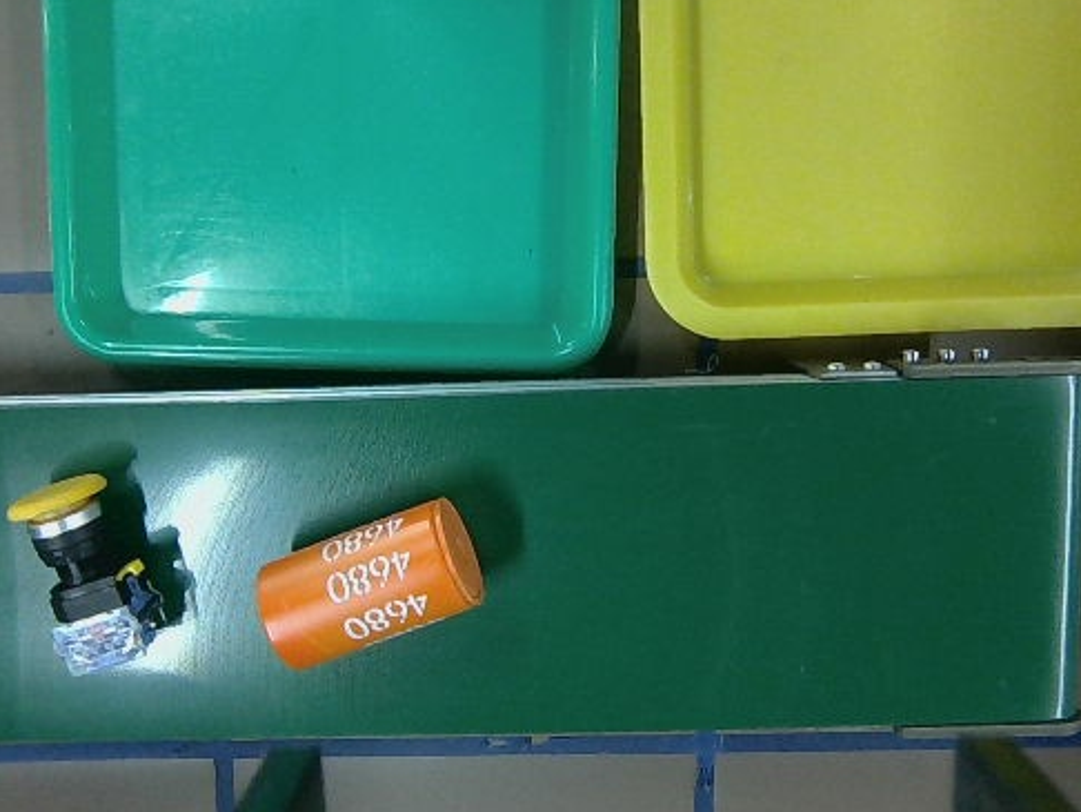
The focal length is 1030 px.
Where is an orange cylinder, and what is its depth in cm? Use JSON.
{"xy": [385, 579], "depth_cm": 40.7}
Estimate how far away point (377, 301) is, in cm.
48.8
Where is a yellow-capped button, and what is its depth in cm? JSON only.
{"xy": [54, 501], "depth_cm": 41.6}
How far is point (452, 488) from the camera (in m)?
0.43
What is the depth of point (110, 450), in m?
0.43
